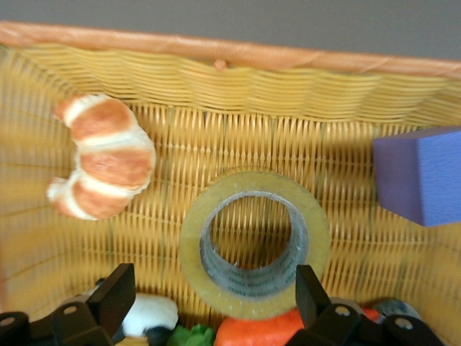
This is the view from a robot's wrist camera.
If the croissant at column 116, row 151 were removed, would the number of items to the right of the gripper, from the camera's view, go down? Answer: no
If the photo is flipped horizontally, on which side of the tape at column 260, row 293 would the croissant at column 116, row 151 appear: left or right? Answer: right
